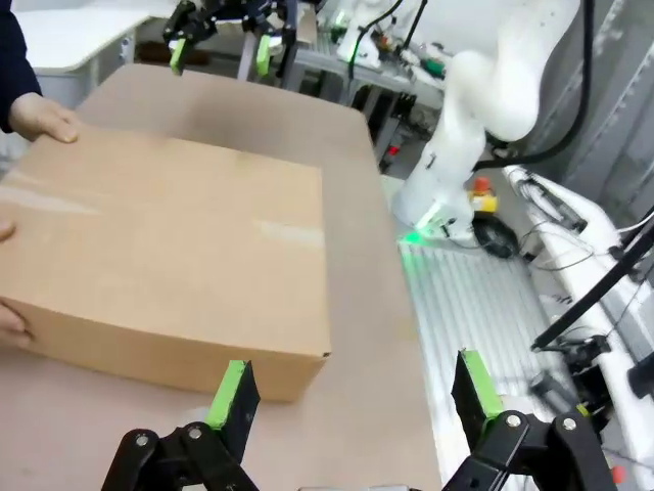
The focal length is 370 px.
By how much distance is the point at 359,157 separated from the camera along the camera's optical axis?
698mm

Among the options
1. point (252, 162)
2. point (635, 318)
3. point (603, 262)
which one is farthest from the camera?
point (603, 262)

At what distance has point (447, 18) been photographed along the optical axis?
2.480 meters

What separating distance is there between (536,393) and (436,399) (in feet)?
0.836

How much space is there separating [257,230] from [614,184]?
317.5cm

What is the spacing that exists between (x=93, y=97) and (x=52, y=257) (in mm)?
502

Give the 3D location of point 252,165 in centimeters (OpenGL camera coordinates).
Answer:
(-8.3, 9.7, -40.5)

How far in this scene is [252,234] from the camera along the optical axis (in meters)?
0.332

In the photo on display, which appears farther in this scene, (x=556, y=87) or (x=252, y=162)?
(x=556, y=87)

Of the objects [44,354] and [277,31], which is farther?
[277,31]

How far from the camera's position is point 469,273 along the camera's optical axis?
78.6 centimetres

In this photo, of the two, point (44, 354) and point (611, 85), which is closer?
point (44, 354)

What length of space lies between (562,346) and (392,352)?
53.9cm

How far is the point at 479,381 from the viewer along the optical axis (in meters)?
0.117

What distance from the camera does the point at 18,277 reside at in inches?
8.62

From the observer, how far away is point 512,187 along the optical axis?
3.110ft

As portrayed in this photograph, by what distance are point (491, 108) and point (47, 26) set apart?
1288mm

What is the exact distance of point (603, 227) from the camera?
1.043 m

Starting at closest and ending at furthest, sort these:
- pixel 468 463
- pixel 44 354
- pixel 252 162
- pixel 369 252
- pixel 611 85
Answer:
pixel 468 463, pixel 44 354, pixel 252 162, pixel 369 252, pixel 611 85

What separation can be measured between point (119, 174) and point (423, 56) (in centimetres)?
201.9

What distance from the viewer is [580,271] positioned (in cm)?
77.9

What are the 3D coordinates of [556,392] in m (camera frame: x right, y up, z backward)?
(0.459, -0.282, -0.607)

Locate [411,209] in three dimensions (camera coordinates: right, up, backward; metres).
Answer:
(0.186, 0.092, -0.802)
